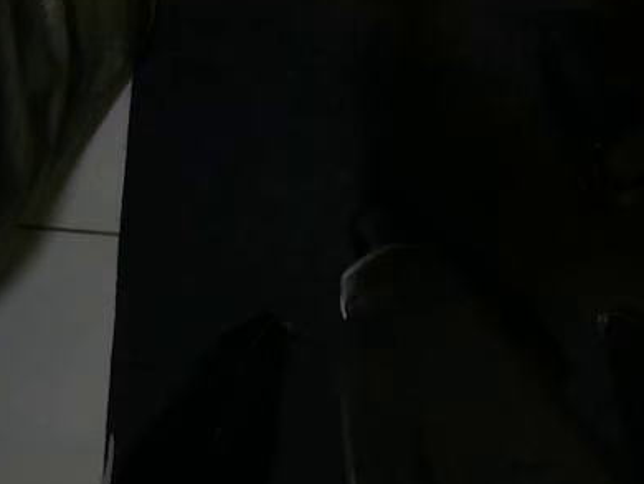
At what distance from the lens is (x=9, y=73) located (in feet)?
1.467

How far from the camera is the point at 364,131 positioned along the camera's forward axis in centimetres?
60.9

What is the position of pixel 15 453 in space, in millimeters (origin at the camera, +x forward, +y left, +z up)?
(665, 281, -195)

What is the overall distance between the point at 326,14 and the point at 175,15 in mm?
130

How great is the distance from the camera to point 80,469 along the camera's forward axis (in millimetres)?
666

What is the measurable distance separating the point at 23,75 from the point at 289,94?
0.729ft

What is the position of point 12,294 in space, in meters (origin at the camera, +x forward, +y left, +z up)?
(0.641, 0.276, -0.047)

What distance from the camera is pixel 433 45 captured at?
595mm

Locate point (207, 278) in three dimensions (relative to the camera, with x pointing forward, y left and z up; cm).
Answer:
(63.5, 10.3, -3.3)

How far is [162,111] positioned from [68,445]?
1.058ft

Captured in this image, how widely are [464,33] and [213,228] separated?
0.288 m

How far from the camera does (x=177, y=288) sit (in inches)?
25.06

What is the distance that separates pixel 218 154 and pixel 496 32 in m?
0.274

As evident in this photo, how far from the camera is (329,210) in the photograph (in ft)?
2.040

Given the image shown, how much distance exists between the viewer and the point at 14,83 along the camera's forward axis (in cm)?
45.2

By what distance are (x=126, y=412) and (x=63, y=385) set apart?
2.43 inches

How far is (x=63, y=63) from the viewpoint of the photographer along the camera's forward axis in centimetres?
49.1

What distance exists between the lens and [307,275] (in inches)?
24.82
